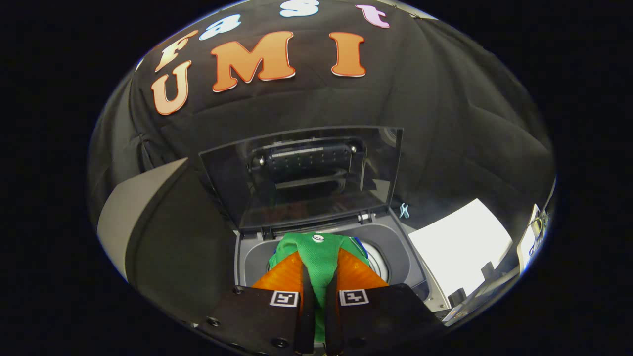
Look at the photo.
Can you see a green garment?
Answer: Yep.
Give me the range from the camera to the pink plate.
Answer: Pink plate not found.
